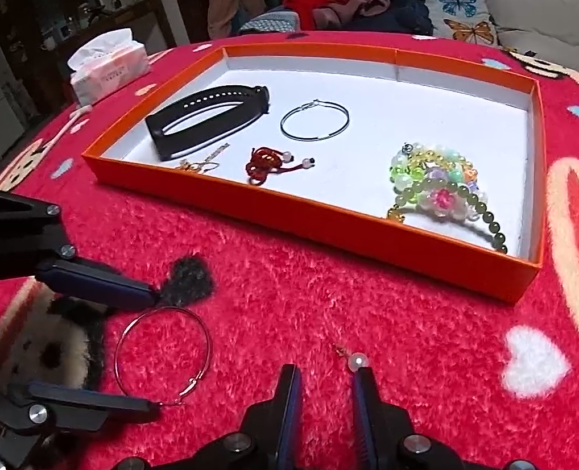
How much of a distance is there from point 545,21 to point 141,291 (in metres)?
1.79

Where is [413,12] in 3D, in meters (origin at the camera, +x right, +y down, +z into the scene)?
(0.460, -0.920, 1.141)

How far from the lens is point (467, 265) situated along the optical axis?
124 mm

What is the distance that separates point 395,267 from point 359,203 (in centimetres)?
4.3

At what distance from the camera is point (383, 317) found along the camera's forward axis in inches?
5.38

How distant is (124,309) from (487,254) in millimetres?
168

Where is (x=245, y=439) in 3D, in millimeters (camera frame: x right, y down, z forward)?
(-12, 50, 76)

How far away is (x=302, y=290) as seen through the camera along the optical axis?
0.504 ft

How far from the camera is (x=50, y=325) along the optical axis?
16.8 centimetres

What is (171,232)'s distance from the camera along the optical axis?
0.19 m

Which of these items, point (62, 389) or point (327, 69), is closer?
point (62, 389)

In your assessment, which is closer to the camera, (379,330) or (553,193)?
(379,330)

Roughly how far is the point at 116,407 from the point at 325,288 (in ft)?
0.33

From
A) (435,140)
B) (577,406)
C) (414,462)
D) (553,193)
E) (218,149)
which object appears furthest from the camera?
(218,149)

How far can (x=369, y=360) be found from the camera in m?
0.12

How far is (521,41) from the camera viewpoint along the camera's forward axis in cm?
111.3

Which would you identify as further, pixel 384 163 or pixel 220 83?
pixel 220 83

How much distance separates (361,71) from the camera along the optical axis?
11.03 inches

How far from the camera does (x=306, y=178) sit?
0.20m

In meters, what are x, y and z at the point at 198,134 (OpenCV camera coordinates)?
(-0.065, -0.073, 0.238)

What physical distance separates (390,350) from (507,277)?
0.182ft

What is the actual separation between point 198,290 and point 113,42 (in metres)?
0.50

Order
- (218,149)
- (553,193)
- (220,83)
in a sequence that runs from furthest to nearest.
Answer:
(220,83)
(218,149)
(553,193)
